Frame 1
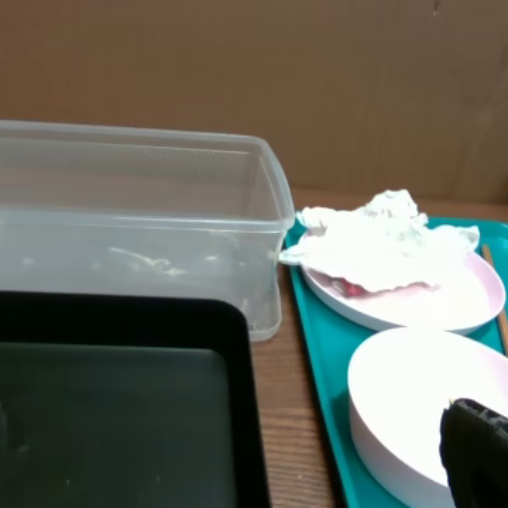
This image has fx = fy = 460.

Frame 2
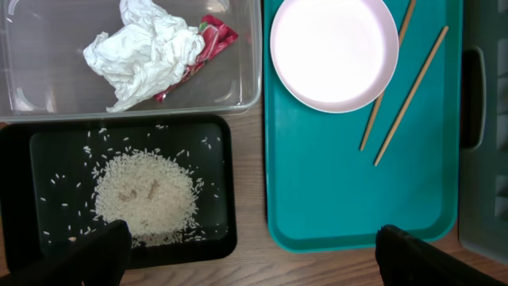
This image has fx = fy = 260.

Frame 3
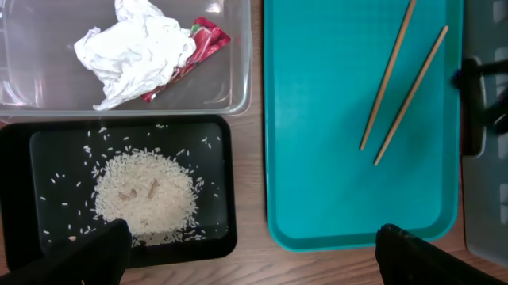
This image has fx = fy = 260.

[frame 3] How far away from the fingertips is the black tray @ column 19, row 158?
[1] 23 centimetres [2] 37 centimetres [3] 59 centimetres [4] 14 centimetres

2

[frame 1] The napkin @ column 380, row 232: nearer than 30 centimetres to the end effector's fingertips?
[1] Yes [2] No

2

